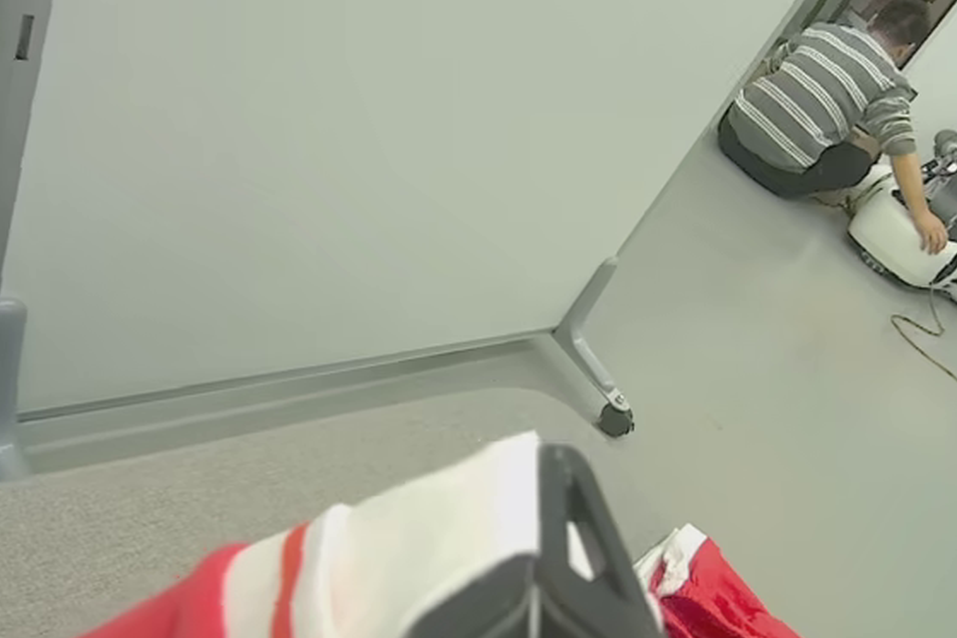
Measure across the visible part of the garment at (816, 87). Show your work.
Actual size ≈ 39.2 cm
Endpoints: (808, 29), (826, 147)
Apparent size = √((826 − 808)² + (147 − 29)²) = 119 px
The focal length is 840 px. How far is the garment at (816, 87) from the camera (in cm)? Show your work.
Distance = focal length × actual size / apparent size = 840 × 39.2 / 119 = 276.7 cm
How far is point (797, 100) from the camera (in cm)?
266.9
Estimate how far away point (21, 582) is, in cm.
41.3
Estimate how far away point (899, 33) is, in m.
3.332
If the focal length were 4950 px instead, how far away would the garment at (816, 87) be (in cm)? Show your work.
Distance = focal length × actual size / apparent size = 4950 × 39.2 / 119 = 1630.6 cm
